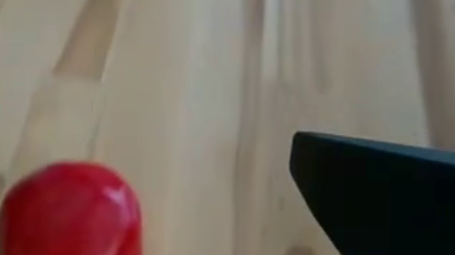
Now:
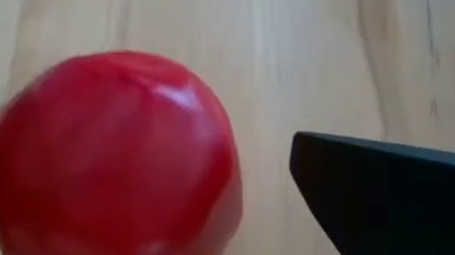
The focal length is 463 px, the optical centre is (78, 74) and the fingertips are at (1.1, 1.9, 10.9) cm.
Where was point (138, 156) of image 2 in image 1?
[88, 223]
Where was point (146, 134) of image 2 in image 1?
[93, 213]
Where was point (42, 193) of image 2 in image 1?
[33, 239]
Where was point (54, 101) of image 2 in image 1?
[46, 188]
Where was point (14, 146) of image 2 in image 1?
[21, 210]
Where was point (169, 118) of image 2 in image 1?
[107, 206]
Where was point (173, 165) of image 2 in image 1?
[106, 232]
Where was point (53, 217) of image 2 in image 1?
[37, 252]
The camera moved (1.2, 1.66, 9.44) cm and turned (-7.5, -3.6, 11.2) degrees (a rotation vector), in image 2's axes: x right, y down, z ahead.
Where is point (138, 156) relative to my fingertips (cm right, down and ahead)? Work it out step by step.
Match in image 1: (88, 223)
Lens distortion: small
Corrected for the turn = (88, 223) rotated by (7.5, 3.6, -11.2) degrees = (138, 152)
Disparity in y = 152 − 156 = -4 px, too small to triangulate
Depth by eye ≈ 10.1 cm
Right of the camera = (x − centre x) × depth / focal length = (138 − 78) × 10.1 / 463 = 1.3 cm
Down from the camera = (y − centre y) × depth / focal length = (156 − 74) × 10.1 / 463 = 1.8 cm
Offset = (right, down, depth) − fingertips = (1.3, 1.8, 10.1) − (1.1, 1.9, 10.9) = (0.2, -0.1, -0.8) cm
Would closing now pinch that exact spot? yes
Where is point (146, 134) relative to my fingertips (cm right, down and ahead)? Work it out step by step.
Match in image 1: (93, 213)
Lens distortion: small
Corrected for the turn = (93, 213) rotated by (7.5, 3.6, -11.2) degrees = (142, 142)
Disparity in y = 142 − 134 = 8 px, too small to triangulate
Depth by eye ≈ 10.2 cm
Right of the camera = (x − centre x) × depth / focal length = (146 − 78) × 10.2 / 463 = 1.5 cm
Down from the camera = (y − centre y) × depth / focal length = (134 − 74) × 10.2 / 463 = 1.3 cm
Offset = (right, down, depth) − fingertips = (1.5, 1.3, 10.2) − (1.1, 1.9, 10.9) = (0.4, -0.6, -0.7) cm
Would closing now pinch that exact spot? yes
